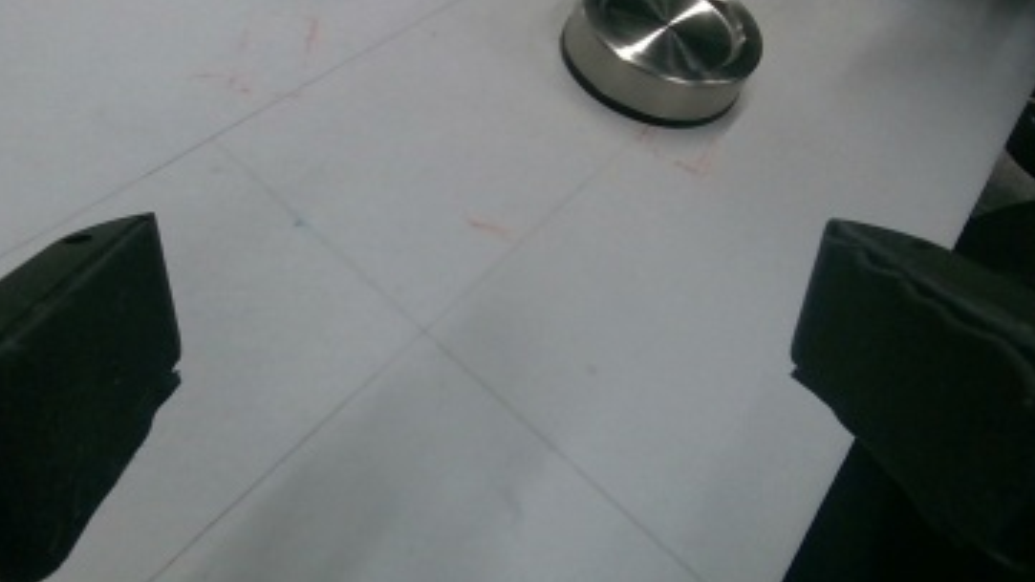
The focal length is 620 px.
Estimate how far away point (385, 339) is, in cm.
16.9
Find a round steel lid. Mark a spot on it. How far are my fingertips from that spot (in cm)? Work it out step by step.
Where the fingertips would meet: pixel (475, 268), depth ~ 10.8 cm
Round steel lid: pixel (660, 35), depth ~ 22.7 cm
Forward = object depth - fingertip depth = 22.7 - 10.8 = 11.9 cm
Right of the fingertips ~ 7.3 cm
Down from the fingertips ~ -9.0 cm
Total distance = sqrt(forward**2 + right**2 + down**2) = sqrt(11.9**2 + 7.3**2 + (-9.0)**2) = 16.6 cm
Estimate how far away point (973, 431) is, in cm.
6.1
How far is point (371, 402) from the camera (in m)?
0.160
